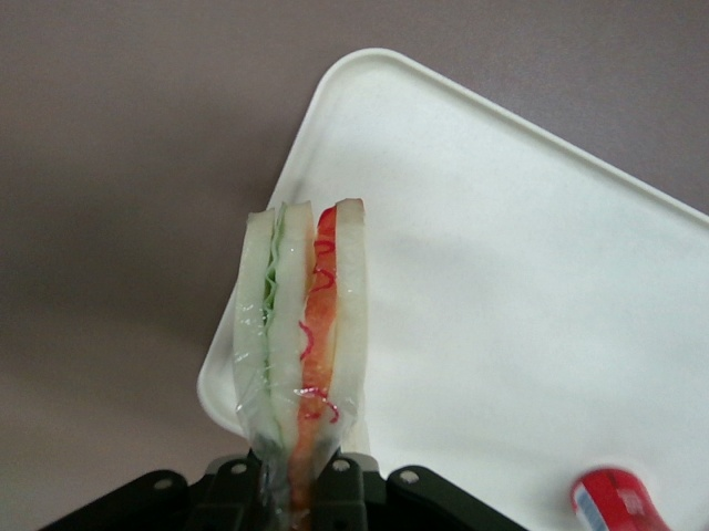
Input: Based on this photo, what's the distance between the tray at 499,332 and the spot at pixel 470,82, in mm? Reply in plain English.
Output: About 151 millimeters, straight-line.
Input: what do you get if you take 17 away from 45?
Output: 45 minus 17 is 28.
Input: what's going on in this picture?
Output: a black gripper is holding a wrapped sandwich over a white tray on a greyish-brown surface, with a red object near the bottom right corner.
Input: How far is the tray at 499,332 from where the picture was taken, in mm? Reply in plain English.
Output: That's 275 millimeters.
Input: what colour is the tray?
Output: white
